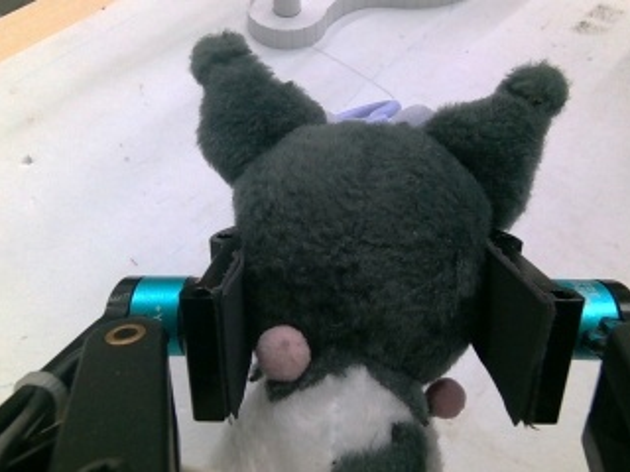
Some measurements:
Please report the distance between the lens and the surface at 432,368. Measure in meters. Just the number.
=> 0.076
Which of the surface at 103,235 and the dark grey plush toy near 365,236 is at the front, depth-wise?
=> dark grey plush toy near 365,236
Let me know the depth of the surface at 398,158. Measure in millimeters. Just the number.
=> 79
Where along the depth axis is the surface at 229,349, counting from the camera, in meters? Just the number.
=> 0.075
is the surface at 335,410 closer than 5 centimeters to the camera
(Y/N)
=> N
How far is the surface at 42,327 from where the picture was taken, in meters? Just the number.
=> 0.205
